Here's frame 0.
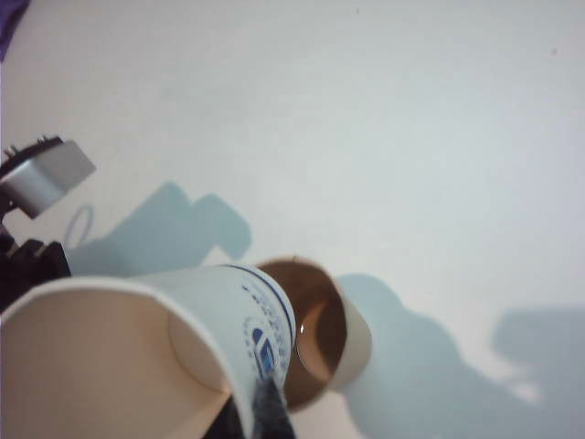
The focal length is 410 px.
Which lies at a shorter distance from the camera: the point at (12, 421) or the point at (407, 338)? The point at (12, 421) is nearer the lens.
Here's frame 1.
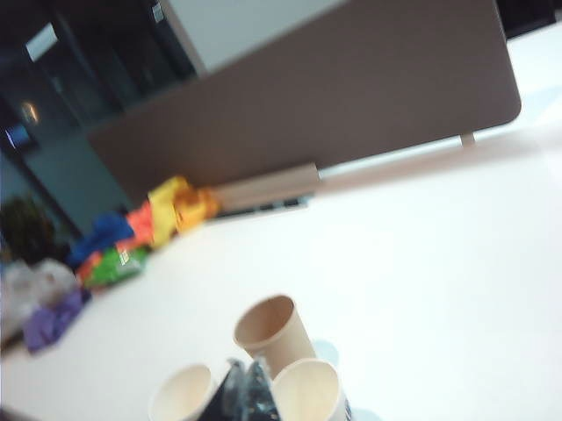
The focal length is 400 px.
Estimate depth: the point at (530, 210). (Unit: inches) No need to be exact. Depth: 21 in.
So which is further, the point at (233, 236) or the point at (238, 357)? The point at (233, 236) is more distant.
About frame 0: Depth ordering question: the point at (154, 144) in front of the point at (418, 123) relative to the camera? no
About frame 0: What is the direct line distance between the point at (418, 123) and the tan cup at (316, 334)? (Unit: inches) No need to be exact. I get 7 in.
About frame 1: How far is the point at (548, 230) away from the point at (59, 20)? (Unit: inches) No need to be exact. About 165 in, straight-line.
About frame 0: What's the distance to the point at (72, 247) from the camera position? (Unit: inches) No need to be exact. 17 in, roughly.
